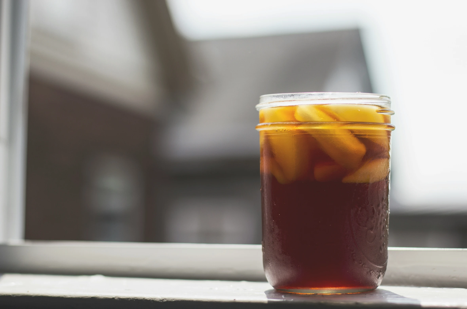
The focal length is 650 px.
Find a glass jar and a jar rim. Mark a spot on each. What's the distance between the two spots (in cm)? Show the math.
Glass jar: pixel (325, 190), depth ≈ 39.0 cm
Jar rim: pixel (322, 99), depth ≈ 40.8 cm
Offset in the image plane ≈ 5.6 cm
Depth offset = 40.8 - 39.0 = 1.8 cm
Total distance = sqrt(offset in the image plane^2 + depth offset^2) = sqrt(5.6^2 + 1.8^2) = 5.9 cm
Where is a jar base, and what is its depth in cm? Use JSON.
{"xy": [326, 291], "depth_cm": 39.2}
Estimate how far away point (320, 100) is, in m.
0.406
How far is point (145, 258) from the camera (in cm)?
50.7
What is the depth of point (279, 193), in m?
0.402
